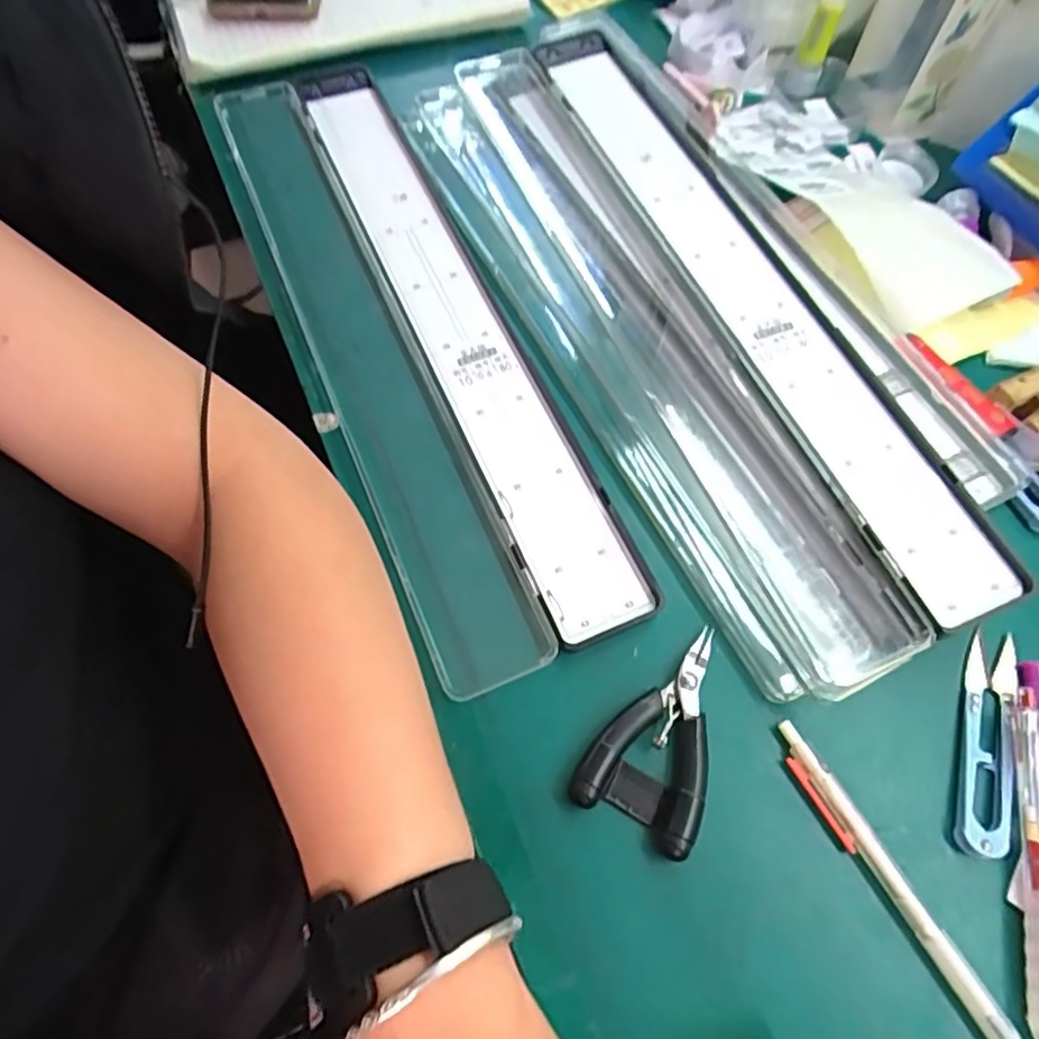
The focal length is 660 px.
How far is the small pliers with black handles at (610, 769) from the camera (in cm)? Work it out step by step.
Endpoints: (713, 630), (611, 805)
Actual span ≈ 8.9 cm
Span in the image = √((713 - 611)² + (805 - 630)²) = 203 px
Depth = focal length · actual span / span in the image = 660 · 8.9 / 203 = 28.9 cm
